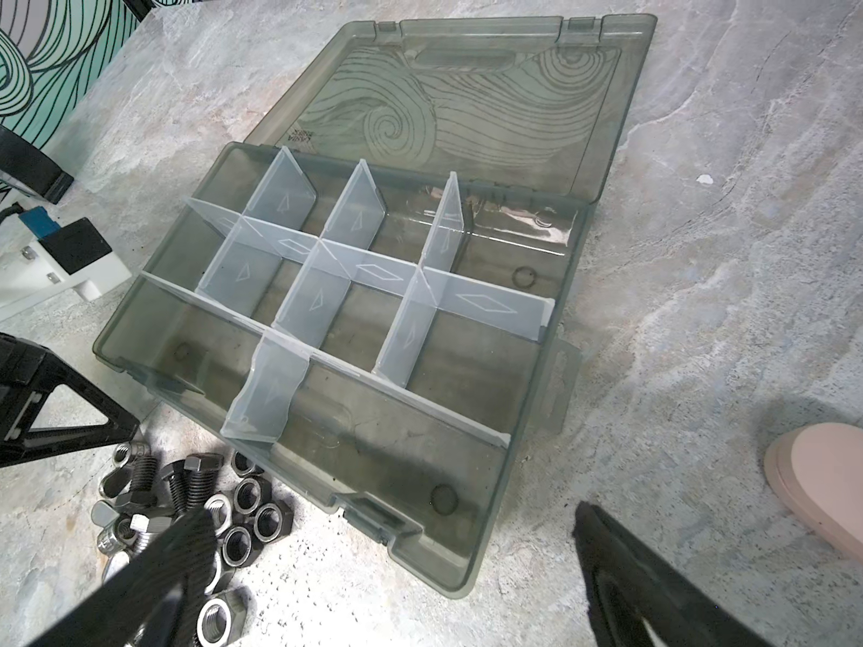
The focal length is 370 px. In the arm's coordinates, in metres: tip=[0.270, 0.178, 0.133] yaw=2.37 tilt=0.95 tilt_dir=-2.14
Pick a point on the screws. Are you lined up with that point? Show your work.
Screws: pixel (196, 481)
Spot straight below the gripper: (449, 515)
Gap right in the image ≈ -0.167 m
Gap up in the image ≈ 0.019 m
Image right, in the arm's axes = (cos(yaw), sin(yaw)) = (cos(2.37), sin(2.37)) = (-0.717, 0.697)
Image up, in the arm's axes = (-sin(yaw), cos(yaw)) = (-0.697, -0.717)
Move = gap right × image right + gap up × image up = -0.167 × (-0.717, 0.697) + 0.019 × (-0.697, -0.717) = (0.106, -0.130) m
New position = tip + move = (0.270, 0.178) + (0.106, -0.130) = (0.376, 0.048) m
Distance to move = √(0.106² + (-0.130)²) = 0.168 m
Lined up (within 0.02 m)? 0.168 ≥ 0.02, so no
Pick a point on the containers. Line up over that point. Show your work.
Containers: pixel (335, 302)
Spot straight below the gripper: (449, 515)
Gap right in the image ≈ -0.072 m
Gap up in the image ≈ 0.131 m
Image right, in the arm's axes = (cos(yaw), sin(yaw)) = (cos(2.37), sin(2.37)) = (-0.717, 0.697)
Image up, in the arm's axes = (-sin(yaw), cos(yaw)) = (-0.697, -0.717)
Move = gap right × image right + gap up × image up = -0.072 × (-0.717, 0.697) + 0.131 × (-0.697, -0.717) = (-0.040, -0.144) m
New position = tip + move = (0.270, 0.178) + (-0.040, -0.144) = (0.230, 0.034) m
Distance to move = √((-0.040)² + (-0.144)²) = 0.149 m
Lined up already (within 0.02 m)? 0.149 ≥ 0.02, so no
